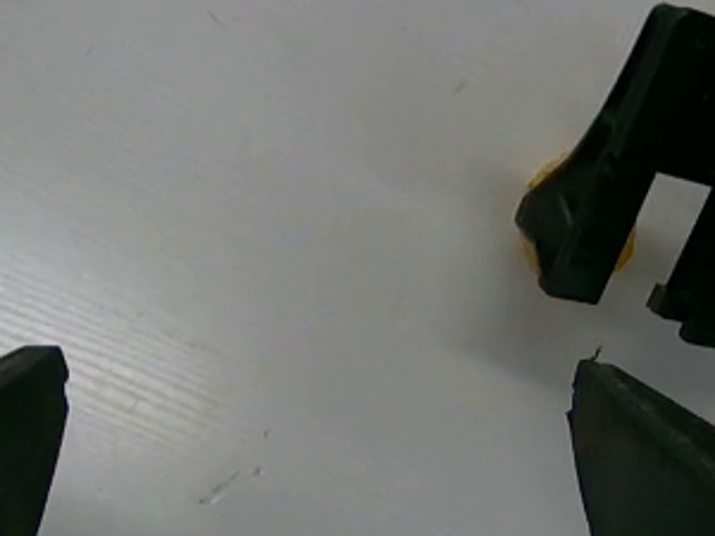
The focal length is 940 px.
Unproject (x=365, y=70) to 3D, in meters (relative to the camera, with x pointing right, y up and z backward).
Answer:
(0.004, 0.090, -0.425)

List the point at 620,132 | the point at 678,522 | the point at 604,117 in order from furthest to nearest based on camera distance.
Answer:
the point at 604,117 → the point at 620,132 → the point at 678,522

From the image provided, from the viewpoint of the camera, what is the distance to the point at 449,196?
424 millimetres

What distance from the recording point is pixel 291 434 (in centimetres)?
38.5

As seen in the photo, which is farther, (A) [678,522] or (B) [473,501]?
(B) [473,501]

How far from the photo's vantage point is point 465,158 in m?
0.430

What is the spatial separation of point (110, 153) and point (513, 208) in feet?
0.593

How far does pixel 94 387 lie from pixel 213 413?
0.158ft

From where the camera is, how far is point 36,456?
139 millimetres

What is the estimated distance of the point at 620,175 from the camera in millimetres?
298

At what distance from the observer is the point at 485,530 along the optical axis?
0.399 m

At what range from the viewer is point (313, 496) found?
38.2 centimetres

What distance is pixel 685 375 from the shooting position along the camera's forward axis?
1.439 feet

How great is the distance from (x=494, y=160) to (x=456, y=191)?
0.99 inches

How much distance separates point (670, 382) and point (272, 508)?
19.5cm

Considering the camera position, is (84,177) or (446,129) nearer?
(84,177)

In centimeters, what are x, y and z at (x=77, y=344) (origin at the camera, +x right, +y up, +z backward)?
(-11.1, -3.0, -36.9)

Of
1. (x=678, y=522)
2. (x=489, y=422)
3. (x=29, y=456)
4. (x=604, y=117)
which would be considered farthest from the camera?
(x=489, y=422)

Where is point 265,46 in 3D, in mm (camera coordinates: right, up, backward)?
(-41, 98, -415)

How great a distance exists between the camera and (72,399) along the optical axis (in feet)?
1.196

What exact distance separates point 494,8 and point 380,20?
0.194 ft

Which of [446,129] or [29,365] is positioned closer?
[29,365]

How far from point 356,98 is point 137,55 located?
0.319 ft
